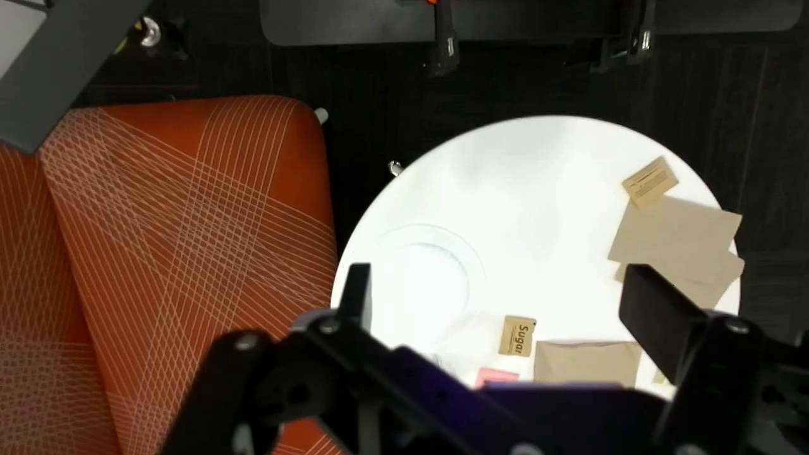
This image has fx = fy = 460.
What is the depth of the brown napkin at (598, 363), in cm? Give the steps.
Actual size ~ 16.0 cm
Opposite edges: (535, 360), (638, 365)
Apparent size = sqrt((638 - 535)**2 + (365 - 360)**2) = 103 px
Distance = focal length * actual size / apparent size = 460 * 16.0 / 103 = 71.5 cm
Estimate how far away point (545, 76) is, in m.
1.195
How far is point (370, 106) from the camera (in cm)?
120.9
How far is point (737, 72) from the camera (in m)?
1.203
